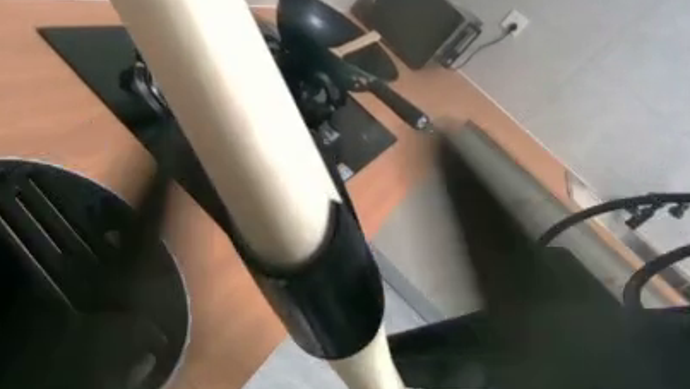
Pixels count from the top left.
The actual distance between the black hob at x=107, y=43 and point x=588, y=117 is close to 5.0 feet.
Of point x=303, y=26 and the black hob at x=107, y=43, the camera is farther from point x=303, y=26.
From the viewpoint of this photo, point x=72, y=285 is 0.7 feet away.
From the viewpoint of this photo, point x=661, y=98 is 5.9 feet away.
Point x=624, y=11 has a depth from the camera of 5.9 feet.
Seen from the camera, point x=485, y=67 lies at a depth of 6.2 feet.
